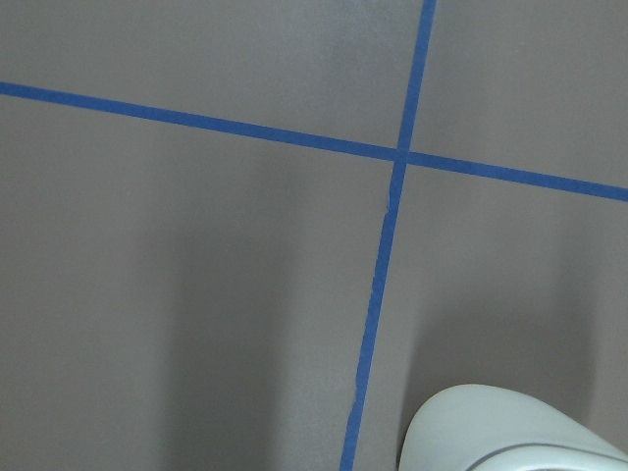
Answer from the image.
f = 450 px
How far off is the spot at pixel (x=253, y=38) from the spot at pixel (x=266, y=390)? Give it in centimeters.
27.8 centimeters
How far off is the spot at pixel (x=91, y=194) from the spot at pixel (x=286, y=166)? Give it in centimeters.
15.7 centimeters
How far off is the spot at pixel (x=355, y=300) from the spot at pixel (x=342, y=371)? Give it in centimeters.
5.6 centimeters
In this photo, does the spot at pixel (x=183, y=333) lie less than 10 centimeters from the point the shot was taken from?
no
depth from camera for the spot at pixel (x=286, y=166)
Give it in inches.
14.1 inches
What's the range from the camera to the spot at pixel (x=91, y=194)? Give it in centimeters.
36.2 centimeters
